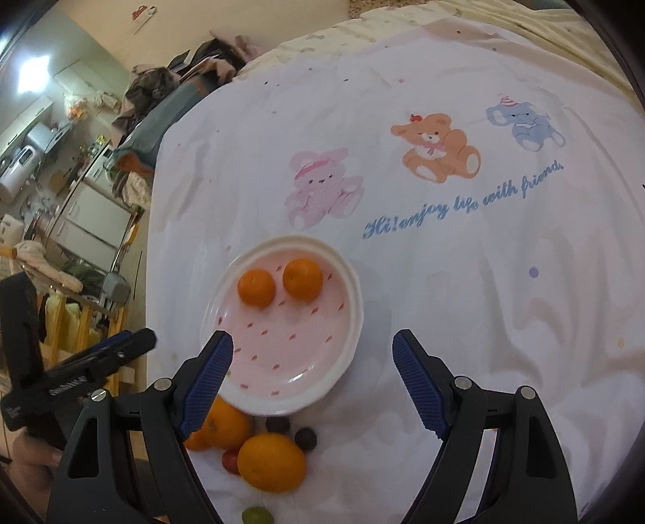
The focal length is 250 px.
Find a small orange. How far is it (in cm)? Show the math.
Position in the image: (301, 277)
Edge pixels: (297, 299), (307, 258)
Apparent span = sqrt((307 - 297)^2 + (299 - 258)^2) = 42 px
Physical span: about 4.3 cm
Depth = focal length * physical span / apparent span = 250 * 4.3 / 42 = 25.6 cm
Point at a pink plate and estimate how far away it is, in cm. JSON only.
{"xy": [294, 348], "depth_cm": 24.9}
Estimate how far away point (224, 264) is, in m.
0.336
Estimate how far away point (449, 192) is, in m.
0.234
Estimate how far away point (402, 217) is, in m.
0.248
